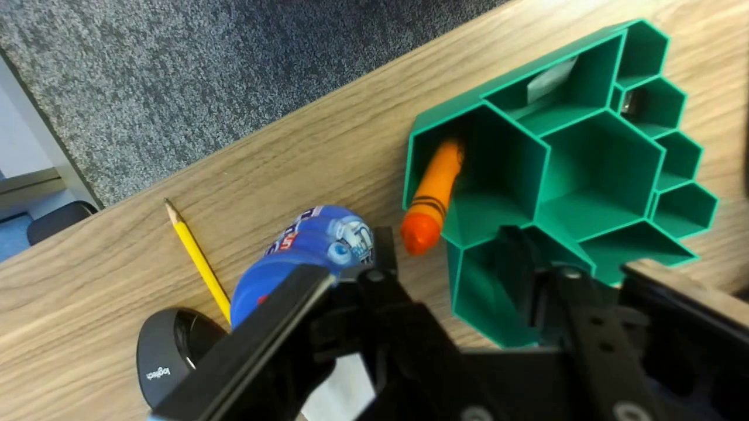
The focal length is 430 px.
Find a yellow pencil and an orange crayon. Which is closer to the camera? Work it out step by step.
Yellow pencil: at (198, 258), depth ≈ 29.4 cm
Orange crayon: at (434, 193), depth ≈ 17.2 cm
Compare the depths: 17.2 < 29.4
Answer: orange crayon
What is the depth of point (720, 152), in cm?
23.6
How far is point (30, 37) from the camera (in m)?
1.060
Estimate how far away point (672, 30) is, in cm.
22.2
